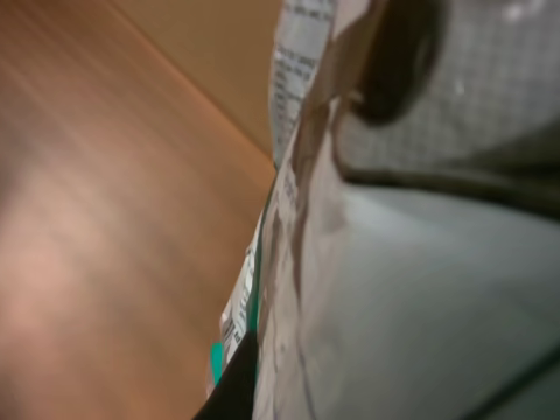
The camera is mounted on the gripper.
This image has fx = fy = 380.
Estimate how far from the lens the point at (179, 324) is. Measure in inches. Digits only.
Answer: 15.7
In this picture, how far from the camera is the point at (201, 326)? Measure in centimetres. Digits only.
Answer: 40.5
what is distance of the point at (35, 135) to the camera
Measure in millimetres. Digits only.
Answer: 454
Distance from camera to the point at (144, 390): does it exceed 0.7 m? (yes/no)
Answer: No
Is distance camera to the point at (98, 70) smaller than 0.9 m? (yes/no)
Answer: Yes
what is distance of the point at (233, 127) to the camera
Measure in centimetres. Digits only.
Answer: 54.6
